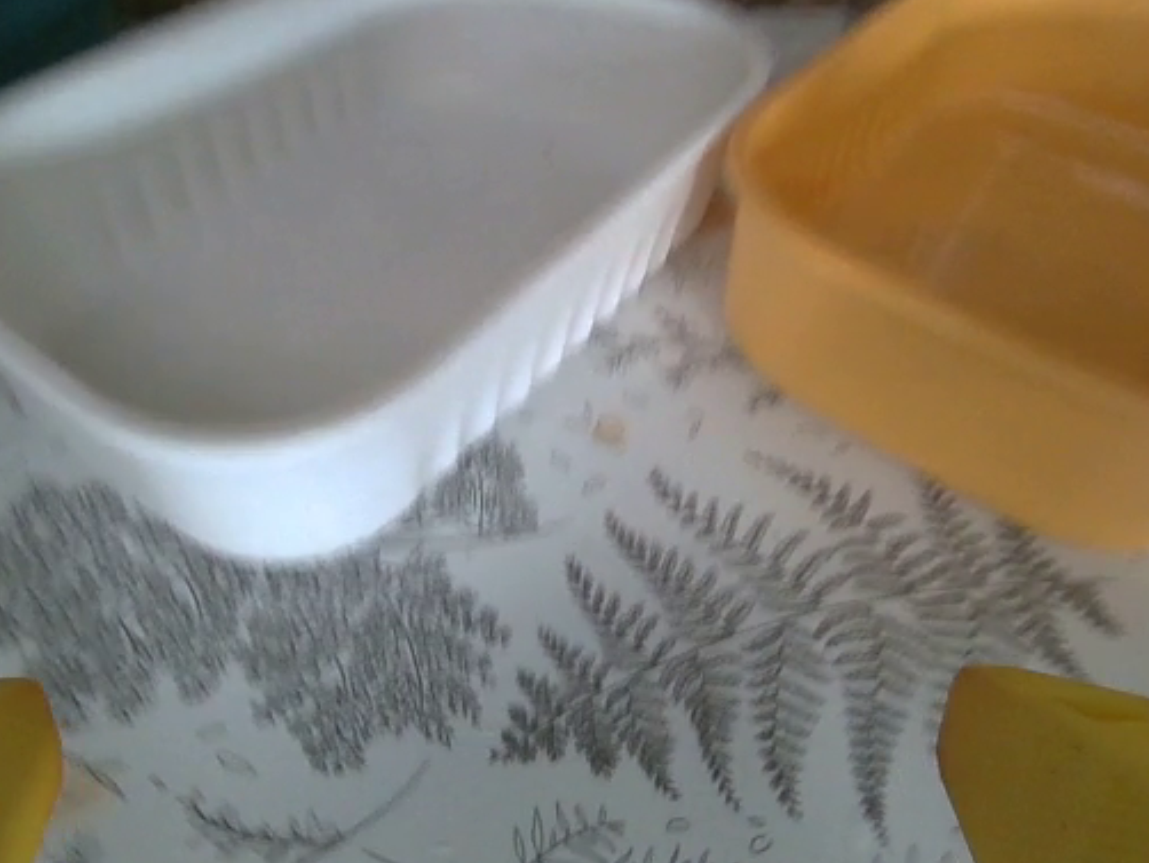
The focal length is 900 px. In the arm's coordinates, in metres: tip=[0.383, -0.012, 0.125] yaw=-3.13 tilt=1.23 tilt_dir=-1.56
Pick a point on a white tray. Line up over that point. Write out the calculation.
White tray: at (326, 220)
Where the gripper would land: below the image
Gap right in the image ≈ -0.056 m
Gap up in the image ≈ 0.224 m
Image right, in the arm's axes = (cos(yaw), sin(yaw)) = (cos(-3.13), sin(-3.13)) = (-1.000, -0.012)
Image up, in the arm's axes = (-sin(yaw), cos(yaw)) = (0.012, -1.000)
Move = gap right · image right + gap up · image up = -0.056 · (-1.000, -0.012) + 0.224 · (0.012, -1.000) = (0.059, -0.223) m
Goal = tip + move = (0.383, -0.012) + (0.059, -0.223) = (0.442, -0.235) m
Length of the move = √(0.059² + (-0.223)²) = 0.231 m
Lined up to begin with (within 0.02 m)? 0.231 ≥ 0.02, so no
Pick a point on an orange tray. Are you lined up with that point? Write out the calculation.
Orange tray: at (987, 220)
Where the gripper would land: below the image
Gap right in the image ≈ 0.187 m
Gap up in the image ≈ 0.234 m
Image right, in the arm's axes = (cos(yaw), sin(yaw)) = (cos(-3.13), sin(-3.13)) = (-1.000, -0.012)
Image up, in the arm's axes = (-sin(yaw), cos(yaw)) = (0.012, -1.000)
Move = gap right · image right + gap up · image up = 0.187 · (-1.000, -0.012) + 0.234 · (0.012, -1.000) = (-0.184, -0.236) m
Goal = tip + move = (0.383, -0.012) + (-0.184, -0.236) = (0.199, -0.248) m
Length of the move = √((-0.184)² + (-0.236)²) = 0.299 m
Lined up (within 0.02 m)? 0.299 ≥ 0.02, so no
